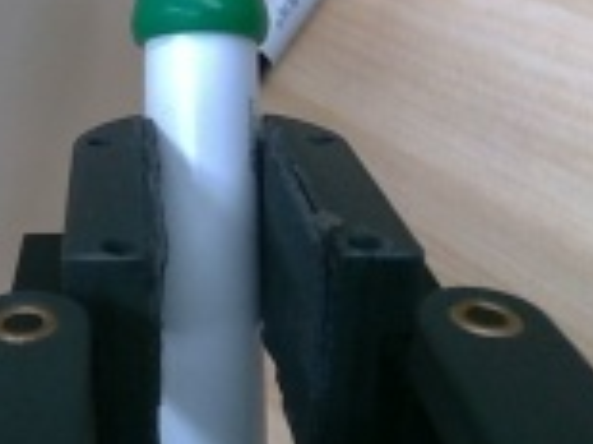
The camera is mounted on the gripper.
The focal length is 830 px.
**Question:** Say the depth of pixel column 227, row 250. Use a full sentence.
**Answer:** The estimated depth of pixel column 227, row 250 from the camera is 9.3 centimeters.

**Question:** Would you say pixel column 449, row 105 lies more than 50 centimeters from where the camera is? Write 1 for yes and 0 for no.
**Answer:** 0

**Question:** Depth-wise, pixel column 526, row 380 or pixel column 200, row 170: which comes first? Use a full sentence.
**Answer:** Between pixel column 526, row 380 and pixel column 200, row 170, the one more in the foreground is pixel column 526, row 380.

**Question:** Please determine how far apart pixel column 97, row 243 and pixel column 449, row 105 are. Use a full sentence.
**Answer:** The direct distance between pixel column 97, row 243 and pixel column 449, row 105 works out to 17.3 centimeters.

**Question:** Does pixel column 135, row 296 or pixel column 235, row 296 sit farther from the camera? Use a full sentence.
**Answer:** In terms of distance to the camera, between pixel column 135, row 296 and pixel column 235, row 296 the larger belongs to pixel column 235, row 296.

